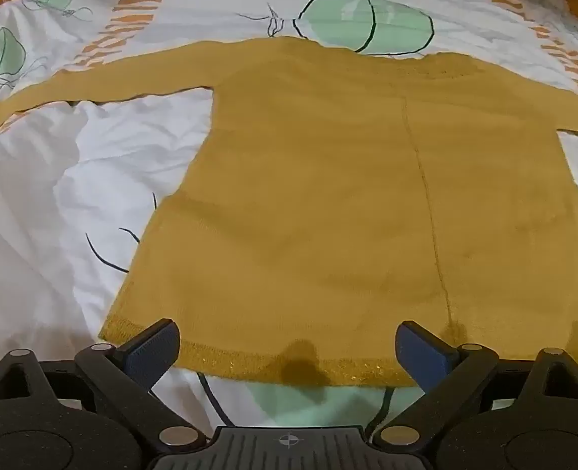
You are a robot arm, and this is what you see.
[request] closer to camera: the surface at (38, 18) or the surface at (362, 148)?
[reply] surface at (362, 148)
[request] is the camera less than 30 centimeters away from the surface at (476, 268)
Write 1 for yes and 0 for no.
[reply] 1
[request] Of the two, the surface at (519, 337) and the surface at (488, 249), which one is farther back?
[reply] surface at (488, 249)
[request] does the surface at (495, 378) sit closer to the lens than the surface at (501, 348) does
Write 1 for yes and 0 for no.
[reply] 1
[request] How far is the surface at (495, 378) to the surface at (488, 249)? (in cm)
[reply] 19.7
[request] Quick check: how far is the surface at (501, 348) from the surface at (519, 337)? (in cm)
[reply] 1.8
